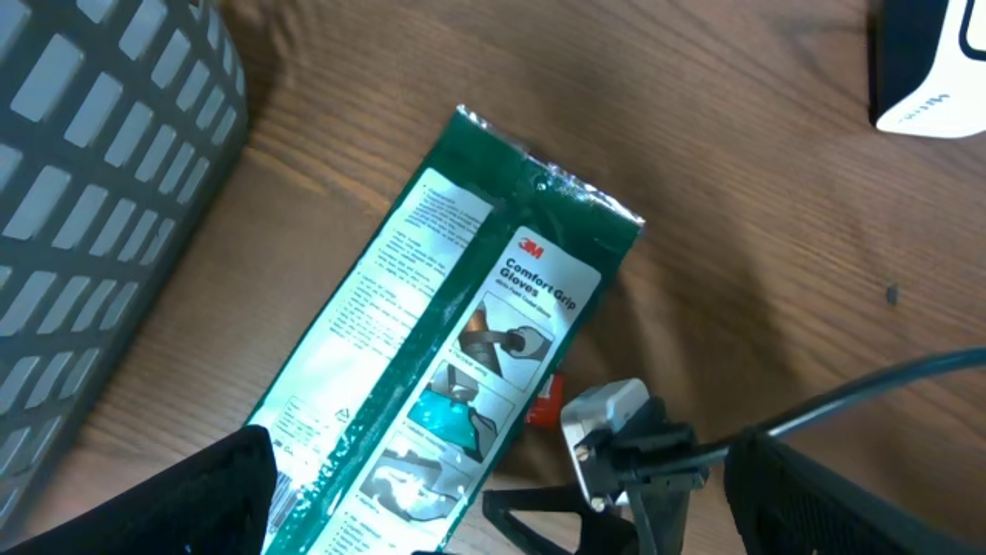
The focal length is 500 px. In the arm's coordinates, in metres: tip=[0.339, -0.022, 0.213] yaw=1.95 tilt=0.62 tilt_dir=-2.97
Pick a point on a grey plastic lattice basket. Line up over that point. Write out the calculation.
Grey plastic lattice basket: pixel (125, 107)
Where the gripper would land: (442, 386)
Offset right in the picture ≈ -0.132 m
Offset up in the picture ≈ 0.113 m
Picture right, in the arm's axes = (cos(yaw), sin(yaw)) = (cos(1.95), sin(1.95)) = (-0.370, 0.929)
Picture up, in the arm's axes = (-sin(yaw), cos(yaw)) = (-0.929, -0.370)
Move = offset right * picture right + offset up * picture up = -0.132 * (-0.370, 0.929) + 0.113 * (-0.929, -0.370) = (-0.056, -0.164) m
Goal = tip + move = (0.339, -0.022) + (-0.056, -0.164) = (0.283, -0.186) m
Distance to move = sqrt((-0.056)^2 + (-0.164)^2) = 0.173 m
Lined up before the move (within 0.02 m)? 0.173 >= 0.02, so no
